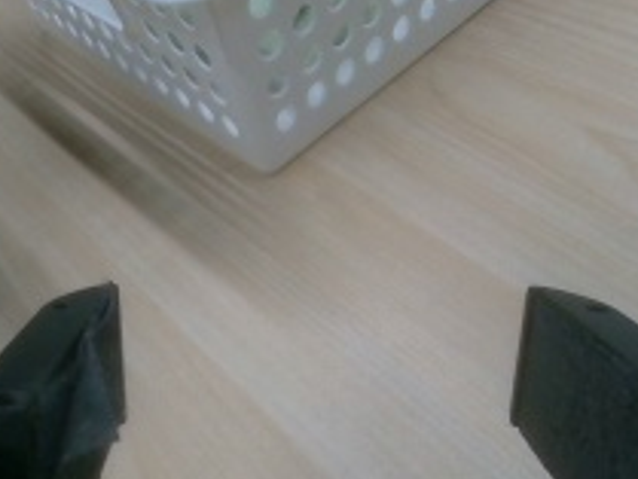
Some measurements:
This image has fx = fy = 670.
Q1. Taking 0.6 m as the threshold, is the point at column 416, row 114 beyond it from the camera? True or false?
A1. false

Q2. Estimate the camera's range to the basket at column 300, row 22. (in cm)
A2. ~21.9 cm

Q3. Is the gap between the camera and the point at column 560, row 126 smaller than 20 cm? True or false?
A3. false

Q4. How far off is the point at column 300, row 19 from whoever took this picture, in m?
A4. ~0.220 m

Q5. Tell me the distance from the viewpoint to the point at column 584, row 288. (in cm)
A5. ~20.2 cm

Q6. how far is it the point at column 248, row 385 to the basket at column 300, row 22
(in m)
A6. ~0.117 m

